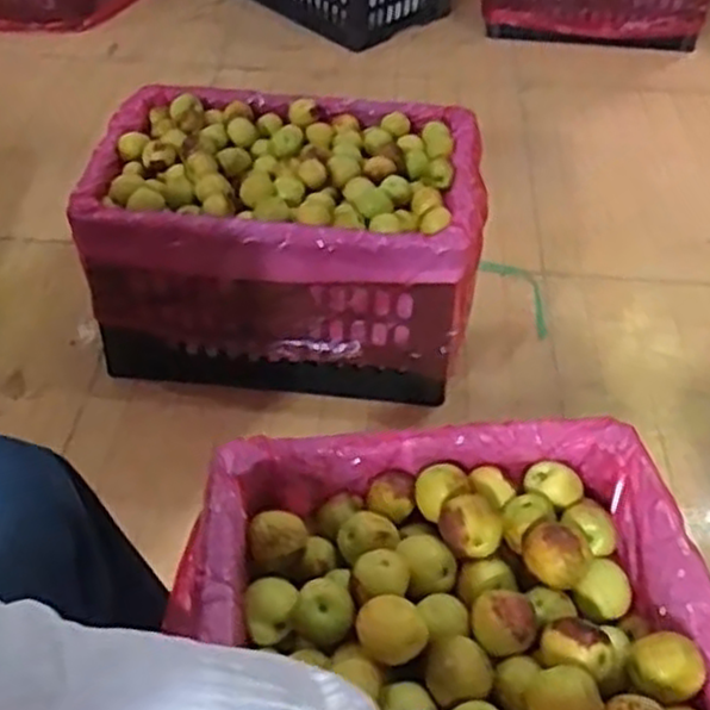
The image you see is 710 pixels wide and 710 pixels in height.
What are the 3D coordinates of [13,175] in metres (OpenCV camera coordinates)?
(-0.555, -0.292, 1.407)

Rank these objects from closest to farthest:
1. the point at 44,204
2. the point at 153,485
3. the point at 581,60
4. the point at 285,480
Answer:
the point at 285,480 → the point at 153,485 → the point at 44,204 → the point at 581,60

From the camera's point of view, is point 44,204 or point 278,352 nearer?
point 278,352

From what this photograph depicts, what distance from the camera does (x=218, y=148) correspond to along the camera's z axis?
109.3 cm

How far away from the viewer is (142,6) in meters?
1.923

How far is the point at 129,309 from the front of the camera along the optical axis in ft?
3.490

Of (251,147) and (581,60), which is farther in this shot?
(581,60)

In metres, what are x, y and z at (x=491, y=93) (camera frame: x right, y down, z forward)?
(0.278, -0.535, 1.778)

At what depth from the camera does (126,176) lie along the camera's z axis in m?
1.029

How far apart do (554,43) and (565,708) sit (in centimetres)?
170.9

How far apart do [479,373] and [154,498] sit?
456 millimetres

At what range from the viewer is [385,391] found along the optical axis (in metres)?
1.095

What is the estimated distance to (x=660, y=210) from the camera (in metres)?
1.458

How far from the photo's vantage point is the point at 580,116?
5.635 ft

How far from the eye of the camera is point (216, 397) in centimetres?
112.1

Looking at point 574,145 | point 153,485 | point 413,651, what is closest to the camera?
point 413,651

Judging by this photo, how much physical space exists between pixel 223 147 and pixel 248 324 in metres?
0.230

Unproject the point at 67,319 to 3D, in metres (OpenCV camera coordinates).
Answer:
(-0.399, -0.049, 1.208)

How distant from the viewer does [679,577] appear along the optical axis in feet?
1.820

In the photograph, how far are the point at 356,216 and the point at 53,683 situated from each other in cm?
75.2

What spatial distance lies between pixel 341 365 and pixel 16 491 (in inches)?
24.97

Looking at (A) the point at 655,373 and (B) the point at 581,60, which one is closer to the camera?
(A) the point at 655,373

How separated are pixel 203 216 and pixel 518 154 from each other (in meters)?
0.842
